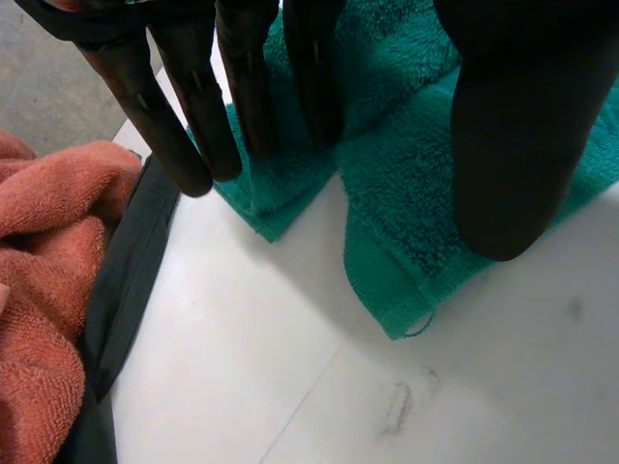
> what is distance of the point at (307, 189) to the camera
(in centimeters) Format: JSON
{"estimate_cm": 16.8}
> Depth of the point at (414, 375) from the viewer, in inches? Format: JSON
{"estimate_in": 4.4}
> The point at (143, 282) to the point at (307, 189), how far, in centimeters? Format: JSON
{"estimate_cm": 13.5}
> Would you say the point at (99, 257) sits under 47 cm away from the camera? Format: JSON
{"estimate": true}
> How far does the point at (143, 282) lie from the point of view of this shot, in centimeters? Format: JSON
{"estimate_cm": 23.8}
